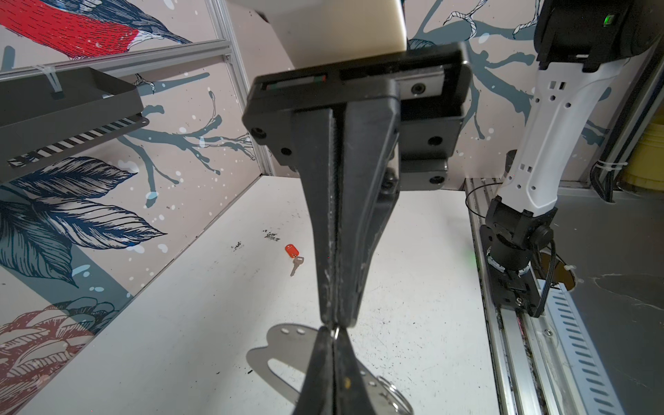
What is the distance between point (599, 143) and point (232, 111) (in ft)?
3.35

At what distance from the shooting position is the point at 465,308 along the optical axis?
0.42 meters

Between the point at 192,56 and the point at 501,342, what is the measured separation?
89.1 cm

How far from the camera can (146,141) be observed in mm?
572

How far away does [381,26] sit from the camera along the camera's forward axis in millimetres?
89

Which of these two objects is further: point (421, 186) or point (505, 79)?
point (505, 79)

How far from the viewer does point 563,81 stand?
279mm

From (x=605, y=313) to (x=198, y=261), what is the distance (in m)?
0.81

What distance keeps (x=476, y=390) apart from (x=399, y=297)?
0.16m

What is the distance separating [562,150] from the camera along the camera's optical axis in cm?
31.1

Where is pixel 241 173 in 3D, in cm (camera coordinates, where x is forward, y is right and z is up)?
(86.6, -32.9, 10.2)

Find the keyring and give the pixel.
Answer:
(275, 347)

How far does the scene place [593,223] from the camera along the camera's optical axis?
51.6 centimetres

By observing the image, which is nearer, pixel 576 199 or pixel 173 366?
pixel 173 366

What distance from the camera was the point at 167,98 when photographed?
60.6cm

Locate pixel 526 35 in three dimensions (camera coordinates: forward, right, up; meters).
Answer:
(0.496, 0.417, 0.331)

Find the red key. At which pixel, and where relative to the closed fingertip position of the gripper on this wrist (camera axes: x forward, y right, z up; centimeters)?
(294, 254), offset (47.8, -8.8, -6.8)

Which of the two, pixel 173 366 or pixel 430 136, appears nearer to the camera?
pixel 430 136

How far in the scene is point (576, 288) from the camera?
41.2 cm
